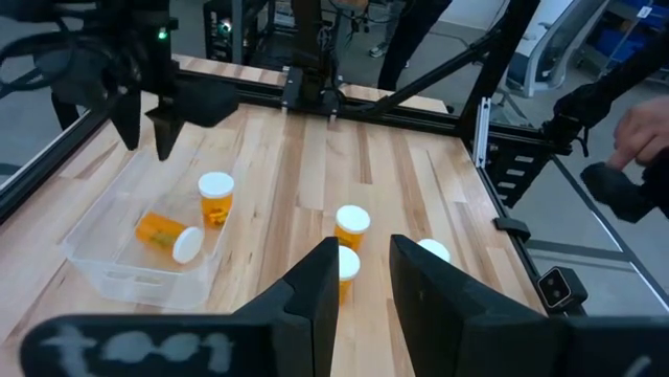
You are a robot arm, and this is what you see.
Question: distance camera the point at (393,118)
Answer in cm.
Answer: Approximately 77.5 cm.

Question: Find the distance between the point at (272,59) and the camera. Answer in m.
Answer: Approximately 2.627 m.

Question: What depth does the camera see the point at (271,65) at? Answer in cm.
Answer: Approximately 251.5 cm.

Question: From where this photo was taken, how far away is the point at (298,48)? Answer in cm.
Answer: Approximately 64.7 cm.

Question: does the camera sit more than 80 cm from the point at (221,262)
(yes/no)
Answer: No.

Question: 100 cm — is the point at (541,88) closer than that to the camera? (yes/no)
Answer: No.

